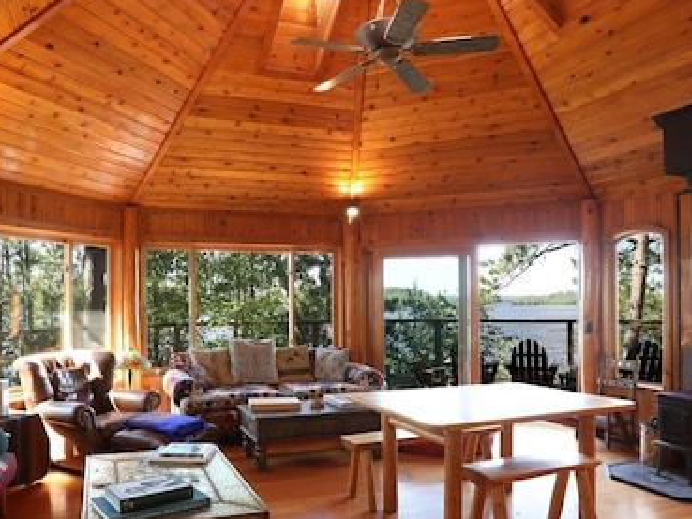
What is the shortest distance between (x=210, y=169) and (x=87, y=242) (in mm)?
1510

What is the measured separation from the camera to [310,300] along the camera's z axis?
7034mm

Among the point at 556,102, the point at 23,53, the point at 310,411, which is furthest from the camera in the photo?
the point at 556,102

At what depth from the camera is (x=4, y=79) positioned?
13.0 ft

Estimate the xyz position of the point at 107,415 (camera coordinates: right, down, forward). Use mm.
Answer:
(-2033, 1326, 4659)

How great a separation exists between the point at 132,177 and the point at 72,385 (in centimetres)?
228

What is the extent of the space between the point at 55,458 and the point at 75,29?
3.38 metres

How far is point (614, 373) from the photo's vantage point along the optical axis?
610cm

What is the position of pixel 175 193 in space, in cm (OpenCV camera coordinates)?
(-189, -72, 624)

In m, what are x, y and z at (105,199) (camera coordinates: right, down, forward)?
(-2.56, -0.64, 5.94)

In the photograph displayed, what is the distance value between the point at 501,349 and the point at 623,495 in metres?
3.92

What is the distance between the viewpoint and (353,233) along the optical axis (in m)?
6.94

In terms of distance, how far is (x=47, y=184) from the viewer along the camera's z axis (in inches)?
207

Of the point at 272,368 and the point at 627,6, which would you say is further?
the point at 272,368

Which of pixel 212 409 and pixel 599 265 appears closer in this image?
pixel 212 409

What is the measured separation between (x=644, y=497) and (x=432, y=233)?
3.51m

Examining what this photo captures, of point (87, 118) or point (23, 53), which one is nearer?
point (23, 53)

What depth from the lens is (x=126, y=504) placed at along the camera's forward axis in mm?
2257

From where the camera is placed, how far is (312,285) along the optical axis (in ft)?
23.2

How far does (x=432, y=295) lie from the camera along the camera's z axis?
696cm

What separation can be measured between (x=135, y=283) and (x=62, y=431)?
2253 millimetres

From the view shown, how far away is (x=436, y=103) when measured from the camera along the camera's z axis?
5.78 m

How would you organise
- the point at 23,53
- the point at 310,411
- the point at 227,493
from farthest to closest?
1. the point at 310,411
2. the point at 23,53
3. the point at 227,493
